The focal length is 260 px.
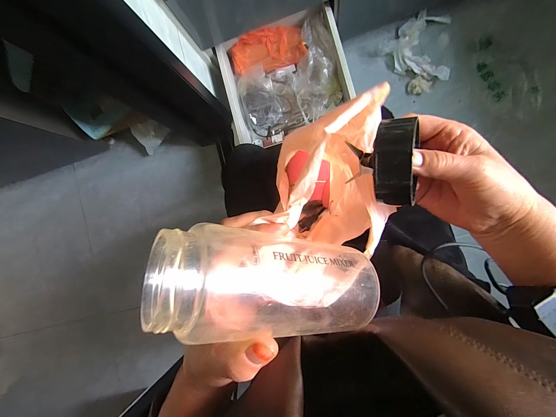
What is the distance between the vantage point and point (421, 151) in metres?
0.211

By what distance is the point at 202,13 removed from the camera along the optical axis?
0.879 m

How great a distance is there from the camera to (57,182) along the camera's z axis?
1237mm

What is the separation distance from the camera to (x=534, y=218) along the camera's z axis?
0.706 feet

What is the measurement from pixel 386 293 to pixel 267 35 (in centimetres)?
90.2

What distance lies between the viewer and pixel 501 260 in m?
0.247

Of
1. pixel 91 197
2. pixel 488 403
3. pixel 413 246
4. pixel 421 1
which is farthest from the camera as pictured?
pixel 91 197

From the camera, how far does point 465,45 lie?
93.6 cm

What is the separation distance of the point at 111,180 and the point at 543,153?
5.748 ft

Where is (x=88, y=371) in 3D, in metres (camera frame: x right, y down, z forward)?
(-0.845, 0.729, 1.142)

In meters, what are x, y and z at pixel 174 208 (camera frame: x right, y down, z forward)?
(-0.458, 0.001, 1.131)

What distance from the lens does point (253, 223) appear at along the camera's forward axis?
0.196 m

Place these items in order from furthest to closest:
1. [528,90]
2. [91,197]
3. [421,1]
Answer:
[91,197], [421,1], [528,90]

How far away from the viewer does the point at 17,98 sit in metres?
0.791

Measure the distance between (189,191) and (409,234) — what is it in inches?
37.00

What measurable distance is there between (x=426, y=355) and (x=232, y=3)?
112.8 cm

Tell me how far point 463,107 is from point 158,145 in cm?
120.8

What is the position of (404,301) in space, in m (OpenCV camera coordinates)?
(0.147, 0.108, 0.297)

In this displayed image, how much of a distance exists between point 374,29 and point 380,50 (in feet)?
0.426

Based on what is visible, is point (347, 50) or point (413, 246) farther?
point (347, 50)

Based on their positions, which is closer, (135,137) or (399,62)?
(399,62)

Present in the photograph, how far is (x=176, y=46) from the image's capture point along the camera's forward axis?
2.225 feet

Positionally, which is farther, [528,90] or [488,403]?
[528,90]
